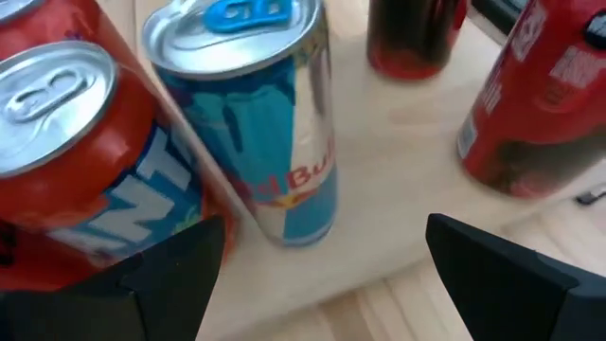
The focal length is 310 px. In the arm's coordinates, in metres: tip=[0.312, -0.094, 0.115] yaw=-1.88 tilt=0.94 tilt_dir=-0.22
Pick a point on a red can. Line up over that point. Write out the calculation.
Red can: at (533, 135)
Where the gripper would land: (335, 281)
Gap right in the picture ≈ 0.094 m
Gap up in the picture ≈ 0.046 m
Picture right, in the arm's axes = (cos(yaw), sin(yaw)) = (cos(-1.88), sin(-1.88)) = (-0.304, -0.953)
Picture up, in the arm's axes = (-sin(yaw), cos(yaw)) = (0.953, -0.304)
Move = gap right × picture right + gap up × picture up = 0.094 × (-0.304, -0.953) + 0.046 × (0.953, -0.304) = (0.015, -0.104) m
Goal = tip + move = (0.312, -0.094) + (0.015, -0.104) = (0.327, -0.198) m
Length of the move = √(0.015² + (-0.104)²) = 0.105 m
Lined up before moving (within 0.02 m)? 0.105 ≥ 0.02, so no
